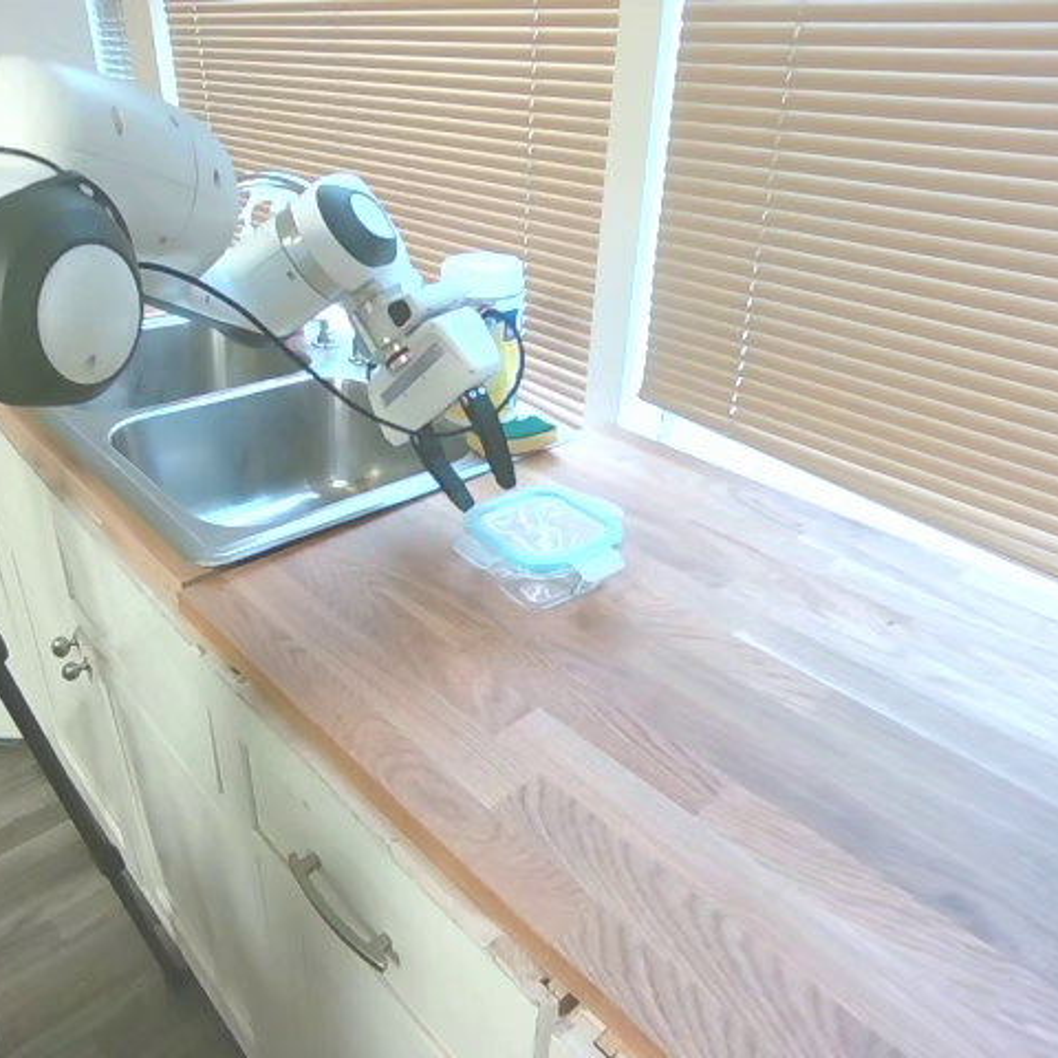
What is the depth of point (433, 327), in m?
0.800
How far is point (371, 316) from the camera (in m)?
0.846
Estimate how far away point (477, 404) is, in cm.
82.4
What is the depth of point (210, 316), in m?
0.761
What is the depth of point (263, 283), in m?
0.782
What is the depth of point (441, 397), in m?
0.845
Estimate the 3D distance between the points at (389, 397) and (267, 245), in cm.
21.2
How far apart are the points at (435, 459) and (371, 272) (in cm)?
20.8
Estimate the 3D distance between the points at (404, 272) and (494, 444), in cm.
19.1
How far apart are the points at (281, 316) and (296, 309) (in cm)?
1.6
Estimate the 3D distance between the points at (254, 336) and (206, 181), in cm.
24.9
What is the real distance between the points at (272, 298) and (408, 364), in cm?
15.2
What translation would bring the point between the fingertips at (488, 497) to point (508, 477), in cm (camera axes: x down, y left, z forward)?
-1.7, -1.7, -4.3
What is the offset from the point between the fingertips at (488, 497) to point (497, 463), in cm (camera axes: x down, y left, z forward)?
-3.0, -0.6, -4.8
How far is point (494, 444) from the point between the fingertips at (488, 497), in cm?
6.8
